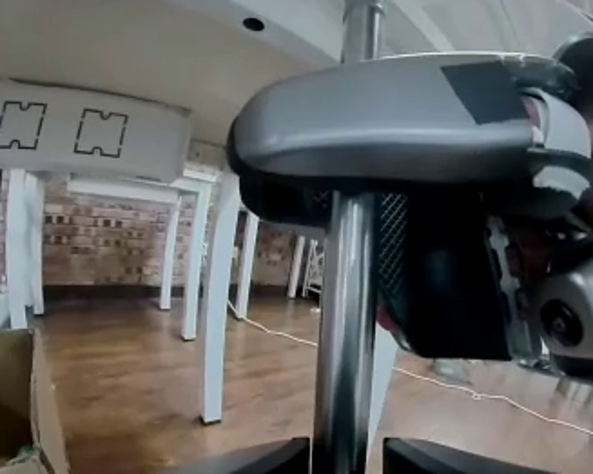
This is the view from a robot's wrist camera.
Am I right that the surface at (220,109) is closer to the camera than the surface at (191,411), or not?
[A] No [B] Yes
[B] Yes
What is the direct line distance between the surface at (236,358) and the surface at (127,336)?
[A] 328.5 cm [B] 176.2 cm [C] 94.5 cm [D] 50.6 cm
[D] 50.6 cm
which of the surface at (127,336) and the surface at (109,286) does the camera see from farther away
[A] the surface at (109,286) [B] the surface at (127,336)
[A] the surface at (109,286)
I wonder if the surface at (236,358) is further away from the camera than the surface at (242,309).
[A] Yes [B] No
[B] No
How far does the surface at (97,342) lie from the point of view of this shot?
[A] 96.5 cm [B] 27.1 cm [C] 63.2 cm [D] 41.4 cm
[A] 96.5 cm
